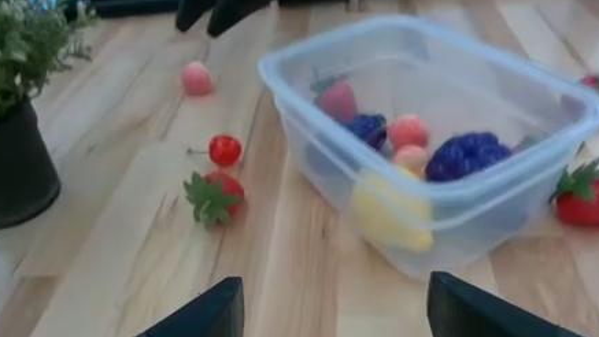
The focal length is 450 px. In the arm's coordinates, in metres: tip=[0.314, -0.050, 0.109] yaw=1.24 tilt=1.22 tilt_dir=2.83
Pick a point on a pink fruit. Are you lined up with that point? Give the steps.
Pink fruit: pixel (407, 130)
Where the gripper would land, going straight down: below the picture
Error right in the picture ≈ 0.066 m
Error up in the picture ≈ 0.206 m
Picture right, in the arm's axes = (cos(yaw), sin(yaw)) = (cos(1.24), sin(1.24)) = (0.325, 0.946)
Picture up, in the arm's axes = (-sin(yaw), cos(yaw)) = (-0.946, 0.325)
Move = error right × picture right + error up × picture up = 0.066 × (0.325, 0.946) + 0.206 × (-0.946, 0.325) = (-0.173, 0.129) m
Goal = tip + move = (0.314, -0.050) + (-0.173, 0.129) = (0.141, 0.079) m
Distance to move = √((-0.173)² + 0.129²) = 0.216 m
Lined up (within 0.02 m)? 0.216 ≥ 0.02, so no
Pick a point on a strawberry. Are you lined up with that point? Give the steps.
Strawberry: pixel (587, 199)
Where the gripper would land, going straight down: below the picture
Error right in the picture ≈ 0.152 m
Error up in the picture ≈ 0.127 m
Picture right, in the arm's axes = (cos(yaw), sin(yaw)) = (cos(1.24), sin(1.24)) = (0.325, 0.946)
Picture up, in the arm's axes = (-sin(yaw), cos(yaw)) = (-0.946, 0.325)
Move = error right × picture right + error up × picture up = 0.152 × (0.325, 0.946) + 0.127 × (-0.946, 0.325) = (-0.071, 0.185) m
Goal = tip + move = (0.314, -0.050) + (-0.071, 0.185) = (0.243, 0.135) m
Distance to move = √((-0.071)² + 0.185²) = 0.198 m
Lined up (within 0.02 m)? 0.198 ≥ 0.02, so no
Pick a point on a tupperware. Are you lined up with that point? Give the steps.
Tupperware: pixel (420, 70)
Where the gripper would land, going straight down: below the picture
Error right in the picture ≈ 0.077 m
Error up in the picture ≈ 0.234 m
Picture right, in the arm's axes = (cos(yaw), sin(yaw)) = (cos(1.24), sin(1.24)) = (0.325, 0.946)
Picture up, in the arm's axes = (-sin(yaw), cos(yaw)) = (-0.946, 0.325)
Move = error right × picture right + error up × picture up = 0.077 × (0.325, 0.946) + 0.234 × (-0.946, 0.325) = (-0.196, 0.149) m
Goal = tip + move = (0.314, -0.050) + (-0.196, 0.149) = (0.118, 0.099) m
Distance to move = √((-0.196)² + 0.149²) = 0.246 m
Lined up (within 0.02 m)? 0.246 ≥ 0.02, so no
